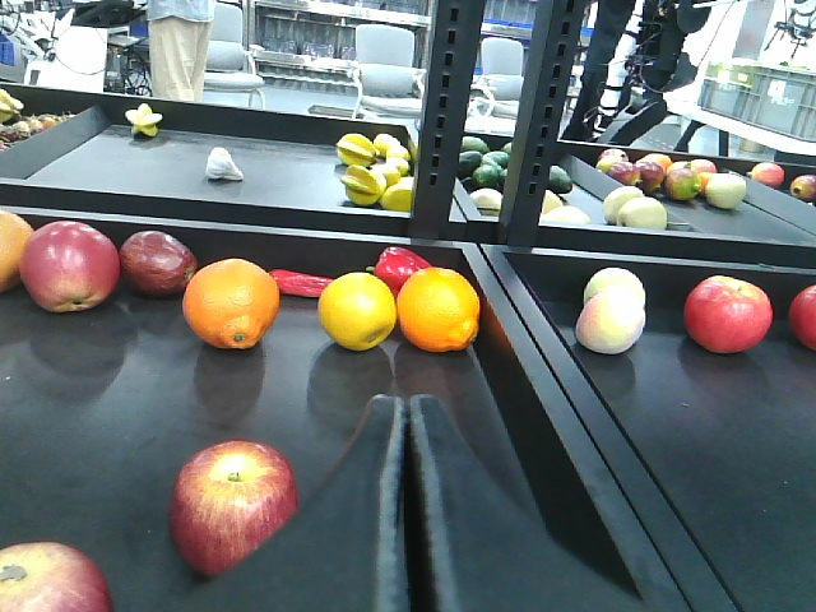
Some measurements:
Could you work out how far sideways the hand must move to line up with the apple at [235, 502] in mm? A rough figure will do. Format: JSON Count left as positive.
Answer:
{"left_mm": 100}
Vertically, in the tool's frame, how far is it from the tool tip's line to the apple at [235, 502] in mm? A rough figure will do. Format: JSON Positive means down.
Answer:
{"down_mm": 185}
